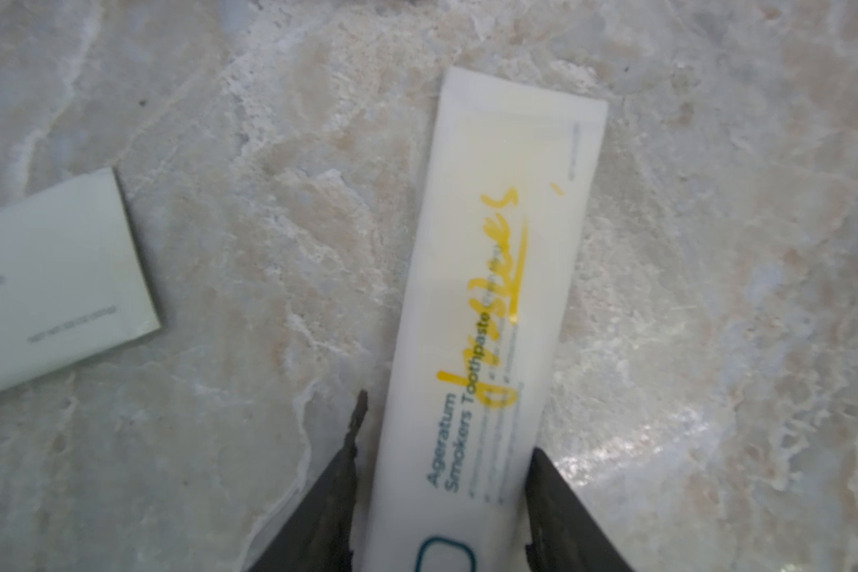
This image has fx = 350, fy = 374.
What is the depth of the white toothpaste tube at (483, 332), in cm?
9.3
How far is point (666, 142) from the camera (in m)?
0.107
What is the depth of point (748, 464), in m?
0.098
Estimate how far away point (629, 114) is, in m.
0.108
